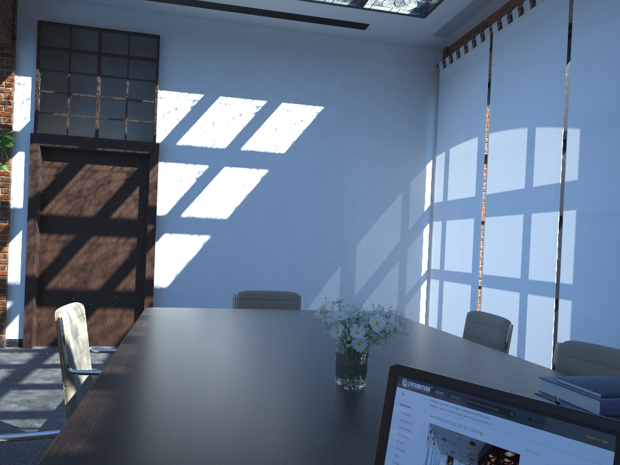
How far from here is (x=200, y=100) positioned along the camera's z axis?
21.4 ft

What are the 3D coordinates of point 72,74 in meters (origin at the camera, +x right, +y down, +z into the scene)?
(-2.72, -2.06, 6.15)

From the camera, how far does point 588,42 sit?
4.39 m

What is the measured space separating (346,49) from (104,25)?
2.94 metres

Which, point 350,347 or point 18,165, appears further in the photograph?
point 18,165

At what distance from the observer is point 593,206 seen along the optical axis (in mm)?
4271

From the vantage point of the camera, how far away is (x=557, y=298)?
5.42 m

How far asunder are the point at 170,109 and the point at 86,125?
3.17ft

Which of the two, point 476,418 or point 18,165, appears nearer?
point 476,418

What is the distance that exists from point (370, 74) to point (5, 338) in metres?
5.44

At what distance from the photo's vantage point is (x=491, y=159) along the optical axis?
5.75 meters

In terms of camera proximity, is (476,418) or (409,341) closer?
(476,418)

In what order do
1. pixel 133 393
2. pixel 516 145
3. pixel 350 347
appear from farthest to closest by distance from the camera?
pixel 516 145 → pixel 350 347 → pixel 133 393

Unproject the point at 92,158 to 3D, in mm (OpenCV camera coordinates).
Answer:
(-2554, -1125, 6313)

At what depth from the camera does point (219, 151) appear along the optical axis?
6.57 meters

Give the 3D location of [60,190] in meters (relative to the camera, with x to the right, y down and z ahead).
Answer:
(-2.91, -0.74, 6.24)

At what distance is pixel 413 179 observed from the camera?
7126 mm

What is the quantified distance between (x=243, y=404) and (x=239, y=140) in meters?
5.40

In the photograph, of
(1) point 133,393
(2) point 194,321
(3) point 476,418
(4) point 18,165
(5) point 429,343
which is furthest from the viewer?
(4) point 18,165

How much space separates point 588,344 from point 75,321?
2.50 m

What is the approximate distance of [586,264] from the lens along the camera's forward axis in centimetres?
432

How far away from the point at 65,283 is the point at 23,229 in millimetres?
756

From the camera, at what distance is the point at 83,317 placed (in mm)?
3013
